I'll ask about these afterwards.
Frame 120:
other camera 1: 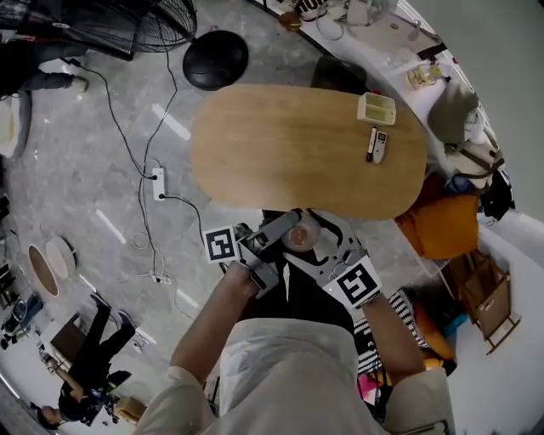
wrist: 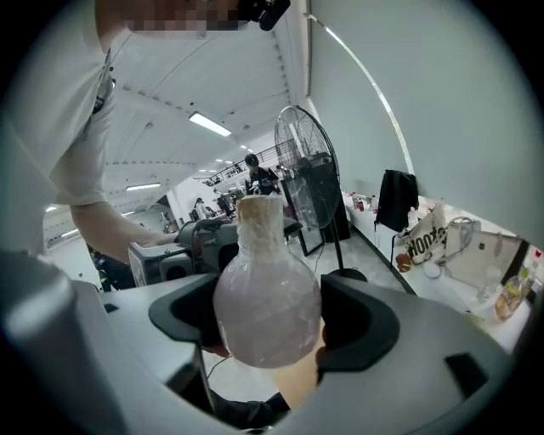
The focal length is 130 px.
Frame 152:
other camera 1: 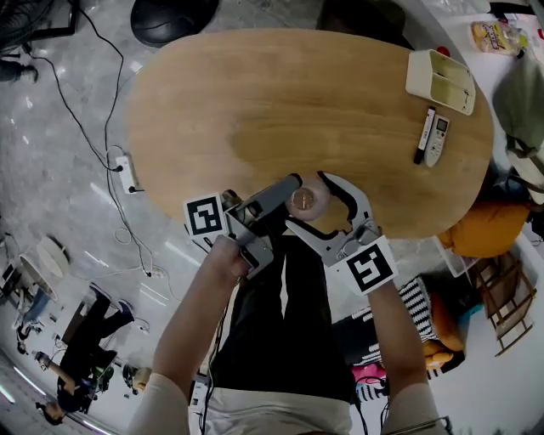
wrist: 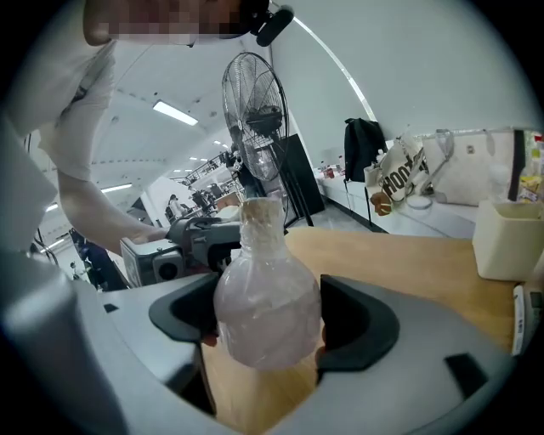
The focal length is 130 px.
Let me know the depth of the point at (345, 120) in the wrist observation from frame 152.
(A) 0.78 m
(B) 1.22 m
(A) 0.78 m
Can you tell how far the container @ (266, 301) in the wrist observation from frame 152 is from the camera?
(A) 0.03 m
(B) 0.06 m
(B) 0.06 m
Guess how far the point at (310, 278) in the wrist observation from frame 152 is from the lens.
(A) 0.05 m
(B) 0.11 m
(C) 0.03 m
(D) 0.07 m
(D) 0.07 m
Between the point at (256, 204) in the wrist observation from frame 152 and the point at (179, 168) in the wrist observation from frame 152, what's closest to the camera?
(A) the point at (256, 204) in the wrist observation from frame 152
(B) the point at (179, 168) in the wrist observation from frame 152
(A) the point at (256, 204) in the wrist observation from frame 152
